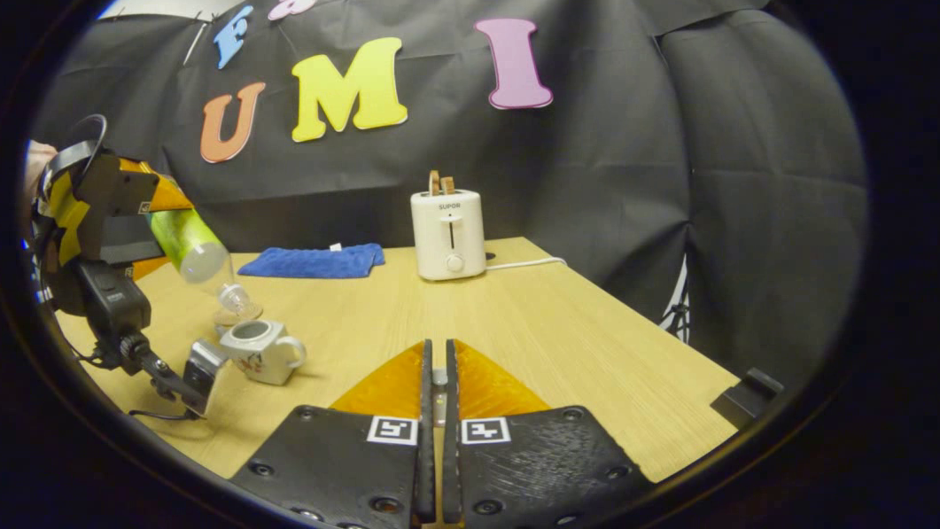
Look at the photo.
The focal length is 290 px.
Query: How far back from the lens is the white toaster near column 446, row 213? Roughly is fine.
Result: approx. 50 centimetres
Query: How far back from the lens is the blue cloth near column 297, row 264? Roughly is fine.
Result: approx. 64 centimetres
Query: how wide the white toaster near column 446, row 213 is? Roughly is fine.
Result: approx. 12 centimetres
